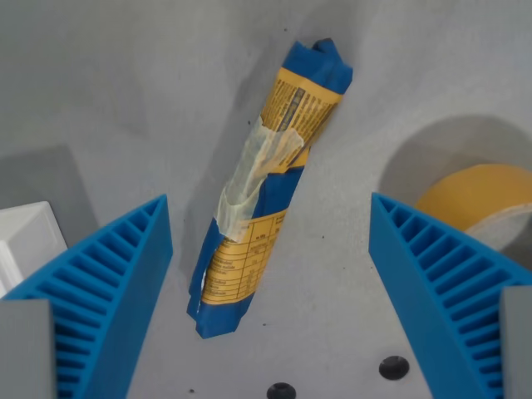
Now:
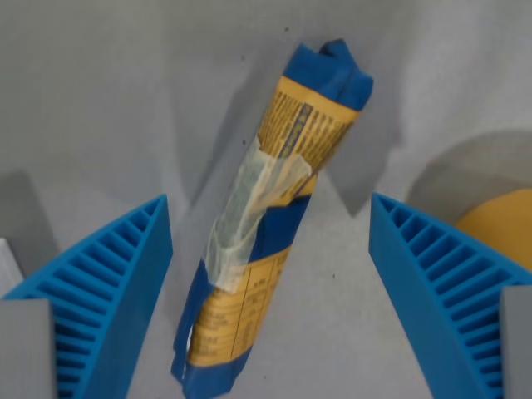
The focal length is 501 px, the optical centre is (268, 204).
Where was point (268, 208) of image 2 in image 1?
[269, 174]
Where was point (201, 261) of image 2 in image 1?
[213, 218]
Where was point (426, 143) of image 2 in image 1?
[399, 124]
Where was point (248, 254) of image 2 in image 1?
[252, 211]
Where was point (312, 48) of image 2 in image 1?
[306, 45]
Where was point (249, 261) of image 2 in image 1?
[253, 217]
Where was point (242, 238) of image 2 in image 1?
[247, 197]
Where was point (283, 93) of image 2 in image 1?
[281, 80]
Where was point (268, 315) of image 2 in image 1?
[267, 270]
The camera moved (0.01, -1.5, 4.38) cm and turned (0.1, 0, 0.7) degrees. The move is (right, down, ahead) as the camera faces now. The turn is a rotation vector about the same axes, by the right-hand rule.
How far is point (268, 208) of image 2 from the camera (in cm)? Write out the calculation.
Same point in image 1: (269, 174)
Lens distortion: small
With the camera's turn undone = (269, 174) rotated by (-0.1, 0, -0.7) degrees = (269, 175)
Shift in y = 175 - 208 = -33 px
Pixels from centre = 175 - 204 = -29 px
Depth = (focal length * move down - pixels from centre * move ahead) / shift = (501 * (-1.5) - (-29) * 4.38) / (-33) = (-751.5 - (-127.02)) / (-33) = -624.48 / (-33) = 18.9 cm
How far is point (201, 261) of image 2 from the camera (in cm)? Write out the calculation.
Same point in image 1: (213, 218)
Lens distortion: small
With the camera's turn undone = (213, 218) rotated by (-0.1, 0, -0.7) degrees = (213, 220)
Shift in y = 220 - 261 = -41 px
Pixels from centre = 220 - 204 = 16 px
Depth = (focal length * move down - pixels from centre * move ahead) / shift = (501 * (-1.5) - 16 * 4.38) / (-41) = (-751.5 - 70.08) / (-41) = -821.58 / (-41) = 20.0 cm
